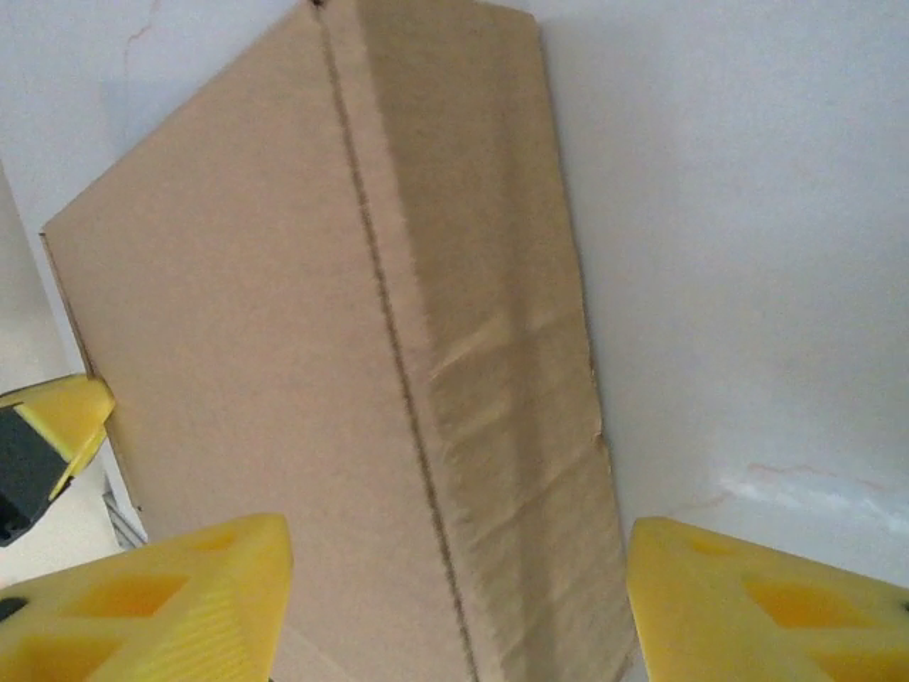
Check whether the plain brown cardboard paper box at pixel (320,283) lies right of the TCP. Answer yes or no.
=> no
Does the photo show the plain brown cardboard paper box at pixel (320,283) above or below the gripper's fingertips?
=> The plain brown cardboard paper box at pixel (320,283) appears above the gripper's fingertips in the photo.
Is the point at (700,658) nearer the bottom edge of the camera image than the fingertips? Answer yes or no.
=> Yes.
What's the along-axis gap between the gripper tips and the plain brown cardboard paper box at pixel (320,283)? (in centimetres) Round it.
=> About 5 cm along the axis.
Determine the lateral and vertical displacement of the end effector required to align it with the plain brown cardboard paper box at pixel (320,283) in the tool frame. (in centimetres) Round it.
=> Go 3 cm left and 3 cm up.
